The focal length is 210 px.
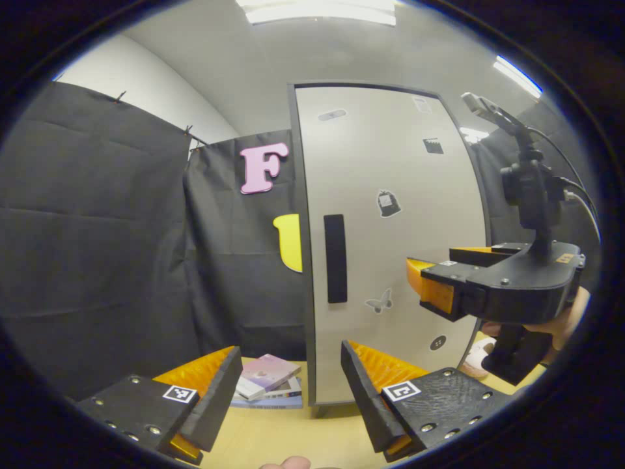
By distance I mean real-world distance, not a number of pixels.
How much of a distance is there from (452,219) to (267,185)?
37.04 inches

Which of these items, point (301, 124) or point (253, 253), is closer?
point (301, 124)

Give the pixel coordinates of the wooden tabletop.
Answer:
(286, 433)

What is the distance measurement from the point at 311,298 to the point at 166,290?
821mm

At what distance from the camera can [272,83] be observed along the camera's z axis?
1792 millimetres

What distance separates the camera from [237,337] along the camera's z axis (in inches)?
34.95

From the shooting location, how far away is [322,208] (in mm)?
349

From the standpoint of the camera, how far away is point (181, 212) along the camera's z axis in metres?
0.976

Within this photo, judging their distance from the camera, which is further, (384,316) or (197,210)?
(197,210)

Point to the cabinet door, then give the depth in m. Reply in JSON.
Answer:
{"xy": [391, 162], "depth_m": 0.350}

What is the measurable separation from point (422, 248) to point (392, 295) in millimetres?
109

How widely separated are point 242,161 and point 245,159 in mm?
20

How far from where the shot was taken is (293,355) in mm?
873

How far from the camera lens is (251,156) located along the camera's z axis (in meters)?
1.116

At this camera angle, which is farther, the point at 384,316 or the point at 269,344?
the point at 269,344

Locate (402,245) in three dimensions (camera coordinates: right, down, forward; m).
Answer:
(0.157, 0.022, 0.340)

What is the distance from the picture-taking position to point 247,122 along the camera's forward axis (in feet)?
8.572

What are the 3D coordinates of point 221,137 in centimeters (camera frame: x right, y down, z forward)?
(-112.6, -142.4, 221.5)

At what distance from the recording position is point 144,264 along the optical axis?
0.702 meters
